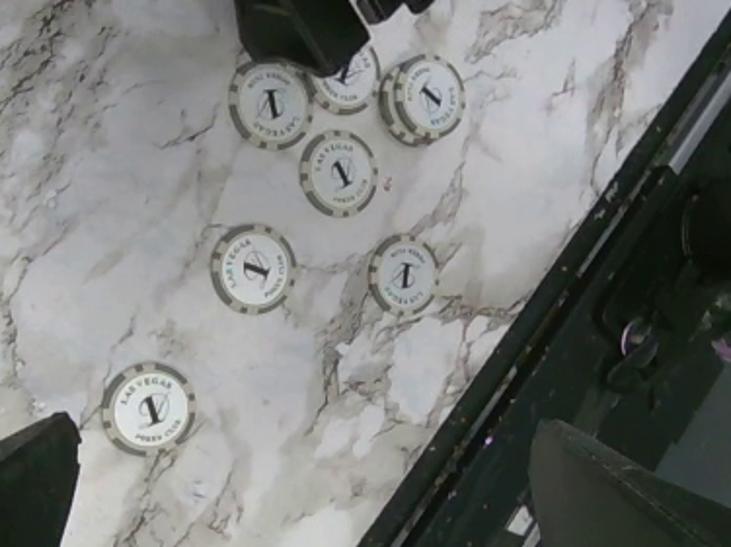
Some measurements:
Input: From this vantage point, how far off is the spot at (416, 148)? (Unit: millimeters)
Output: It's about 388 millimeters away.
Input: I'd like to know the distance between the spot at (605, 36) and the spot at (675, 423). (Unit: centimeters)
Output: I'd say 24.0 centimeters.
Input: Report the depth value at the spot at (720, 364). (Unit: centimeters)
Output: That's 50.5 centimeters.
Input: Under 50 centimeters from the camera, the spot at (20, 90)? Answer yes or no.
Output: Yes
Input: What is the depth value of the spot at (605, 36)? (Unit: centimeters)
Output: Estimated at 45.0 centimeters.
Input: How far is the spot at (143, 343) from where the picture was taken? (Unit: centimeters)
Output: Approximately 31.9 centimeters.
